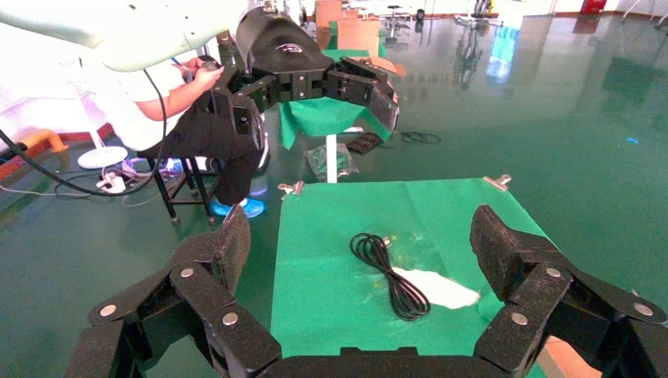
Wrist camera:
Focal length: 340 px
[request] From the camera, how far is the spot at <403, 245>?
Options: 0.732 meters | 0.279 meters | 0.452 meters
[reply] 0.732 meters
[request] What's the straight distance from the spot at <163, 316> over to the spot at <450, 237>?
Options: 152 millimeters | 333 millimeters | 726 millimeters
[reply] 726 millimeters
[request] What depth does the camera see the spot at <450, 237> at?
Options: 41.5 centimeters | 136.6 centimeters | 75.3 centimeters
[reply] 75.3 centimeters
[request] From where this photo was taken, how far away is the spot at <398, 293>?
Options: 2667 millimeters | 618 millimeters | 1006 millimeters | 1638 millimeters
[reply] 618 millimeters
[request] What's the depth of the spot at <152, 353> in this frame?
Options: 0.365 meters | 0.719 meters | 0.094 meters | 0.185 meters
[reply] 0.094 meters
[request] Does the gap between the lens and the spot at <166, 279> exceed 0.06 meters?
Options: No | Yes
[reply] Yes
